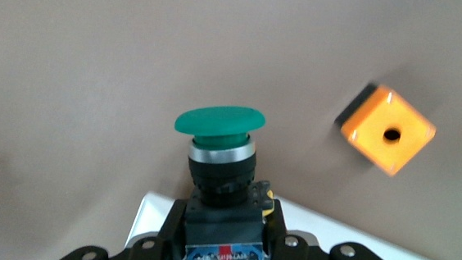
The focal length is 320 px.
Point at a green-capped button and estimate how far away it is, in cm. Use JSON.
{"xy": [219, 127], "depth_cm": 13.3}
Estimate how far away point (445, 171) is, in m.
0.454
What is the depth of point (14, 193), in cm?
46.0
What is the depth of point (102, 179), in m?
0.455
